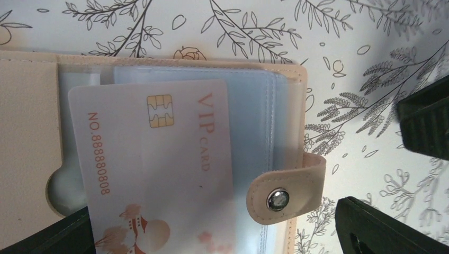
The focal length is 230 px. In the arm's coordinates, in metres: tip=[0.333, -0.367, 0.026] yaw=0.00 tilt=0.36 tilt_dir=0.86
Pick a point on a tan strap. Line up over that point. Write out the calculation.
Tan strap: pixel (288, 188)
Spot straight below the gripper: (229, 208)
Error right in the picture ≈ 0.022 m
Error up in the picture ≈ 0.010 m
Picture right, in the arm's axes = (cos(yaw), sin(yaw)) = (cos(0.00), sin(0.00)) = (1.000, 0.000)
Picture up, in the arm's axes = (-sin(yaw), cos(yaw)) = (0.000, 1.000)
Move = error right × picture right + error up × picture up = 0.022 × (1.000, 0.000) + 0.010 × (0.000, 1.000) = (0.022, 0.010) m
Target = tip + move = (0.333, -0.367) + (0.022, 0.010) = (0.355, -0.357) m
Length of the move = √(0.022² + 0.010²) = 0.024 m
Already lined up (within 0.02 m)? 0.024 ≥ 0.02, so no
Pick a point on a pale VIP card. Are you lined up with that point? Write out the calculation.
Pale VIP card: pixel (159, 159)
Spot straight below the gripper: (229, 208)
Error right in the picture ≈ -0.027 m
Error up in the picture ≈ 0.026 m
Picture right, in the arm's axes = (cos(yaw), sin(yaw)) = (cos(0.00), sin(0.00)) = (1.000, 0.000)
Picture up, in the arm's axes = (-sin(yaw), cos(yaw)) = (0.000, 1.000)
Move = error right × picture right + error up × picture up = -0.027 × (1.000, 0.000) + 0.026 × (0.000, 1.000) = (-0.027, 0.026) m
Target = tip + move = (0.333, -0.367) + (-0.027, 0.026) = (0.306, -0.341) m
Length of the move = √((-0.027)² + 0.026²) = 0.037 m
Lined up (within 0.02 m)? 0.037 ≥ 0.02, so no
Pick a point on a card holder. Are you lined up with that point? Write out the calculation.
Card holder: pixel (28, 127)
Spot straight below the gripper: (229, 208)
Error right in the picture ≈ -0.071 m
Error up in the picture ≈ 0.037 m
Picture right, in the arm's axes = (cos(yaw), sin(yaw)) = (cos(0.00), sin(0.00)) = (1.000, 0.000)
Picture up, in the arm's axes = (-sin(yaw), cos(yaw)) = (0.000, 1.000)
Move = error right × picture right + error up × picture up = -0.071 × (1.000, 0.000) + 0.037 × (0.000, 1.000) = (-0.071, 0.037) m
Target = tip + move = (0.333, -0.367) + (-0.071, 0.037) = (0.262, -0.330) m
Length of the move = √((-0.071)² + 0.037²) = 0.080 m
Lined up (within 0.02 m)? 0.080 ≥ 0.02, so no
